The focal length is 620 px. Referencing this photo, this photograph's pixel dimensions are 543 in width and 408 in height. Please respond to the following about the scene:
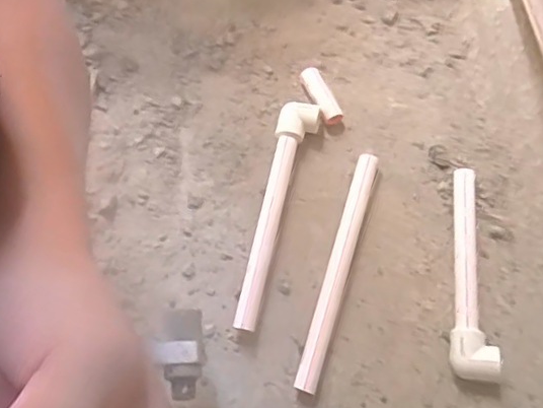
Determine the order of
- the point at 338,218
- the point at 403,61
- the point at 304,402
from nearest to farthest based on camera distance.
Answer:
the point at 304,402 → the point at 338,218 → the point at 403,61

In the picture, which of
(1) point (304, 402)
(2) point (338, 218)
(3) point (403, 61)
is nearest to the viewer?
(1) point (304, 402)

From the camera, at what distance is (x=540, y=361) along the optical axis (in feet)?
1.89

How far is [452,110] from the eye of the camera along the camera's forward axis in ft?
2.21

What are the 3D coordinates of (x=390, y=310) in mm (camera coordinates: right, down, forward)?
(114, 102, 602)

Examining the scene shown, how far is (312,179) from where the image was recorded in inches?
25.65

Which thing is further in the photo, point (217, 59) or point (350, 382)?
point (217, 59)

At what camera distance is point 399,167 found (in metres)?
0.65

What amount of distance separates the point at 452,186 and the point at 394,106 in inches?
4.21

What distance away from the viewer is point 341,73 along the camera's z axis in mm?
698

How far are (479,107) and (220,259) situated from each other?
317 millimetres

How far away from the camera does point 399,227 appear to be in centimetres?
62.9

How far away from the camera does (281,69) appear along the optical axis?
2.295 ft

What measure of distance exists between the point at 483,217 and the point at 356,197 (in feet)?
0.41

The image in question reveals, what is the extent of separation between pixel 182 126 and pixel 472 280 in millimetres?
335

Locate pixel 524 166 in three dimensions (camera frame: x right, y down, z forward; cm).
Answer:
(25.0, -3.7, 63.3)

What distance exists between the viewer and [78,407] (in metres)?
0.18

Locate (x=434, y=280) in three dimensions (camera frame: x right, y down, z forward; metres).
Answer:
(0.157, 0.074, 0.610)

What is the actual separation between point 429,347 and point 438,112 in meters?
0.25

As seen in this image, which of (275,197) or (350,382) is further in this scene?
(275,197)

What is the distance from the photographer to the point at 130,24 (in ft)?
2.40

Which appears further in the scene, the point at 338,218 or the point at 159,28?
the point at 159,28

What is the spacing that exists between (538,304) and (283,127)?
0.979ft
